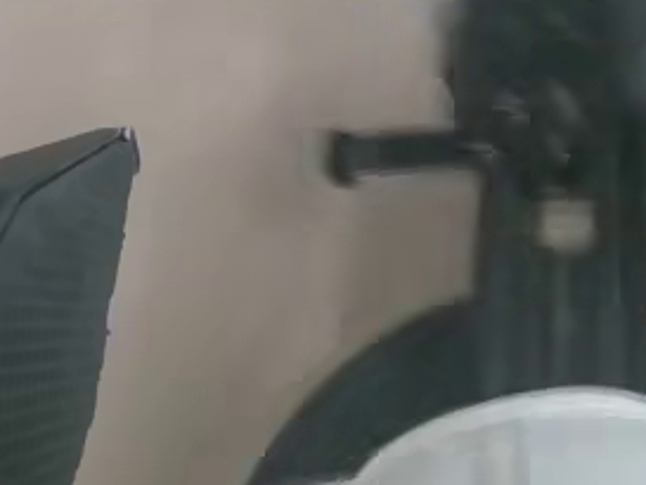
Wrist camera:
[request] From the camera's point of view, which is nearer: the point at column 550, row 412 or the point at column 533, row 102?
[reply] point at column 550, row 412
[request] how far away is the point at column 559, row 438 from the camera in this shot
(Unit: inches) Just the number.
[reply] 5.3
[request] How far back from the lens is the point at column 467, row 292? (Unit: inches) Just the number.
[reply] 8.8
[request] What's the camera depth reading for the point at column 5, row 301? (Unit: inches) Just the number.
[reply] 2.9
